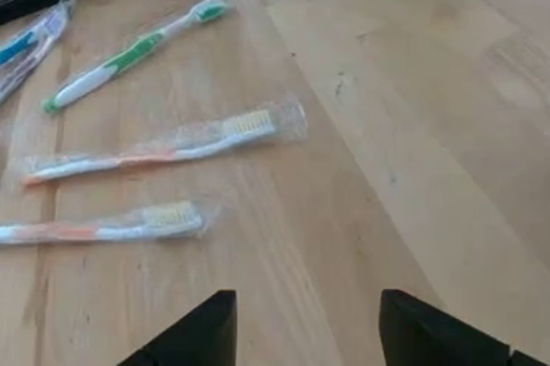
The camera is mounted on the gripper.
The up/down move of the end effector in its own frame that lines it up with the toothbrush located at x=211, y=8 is 87mm up.
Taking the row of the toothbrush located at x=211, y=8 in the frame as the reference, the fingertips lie below it.
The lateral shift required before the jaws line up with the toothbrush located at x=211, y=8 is 56mm to the left.
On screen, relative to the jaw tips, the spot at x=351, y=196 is higher.
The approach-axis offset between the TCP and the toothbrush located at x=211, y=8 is 370mm.
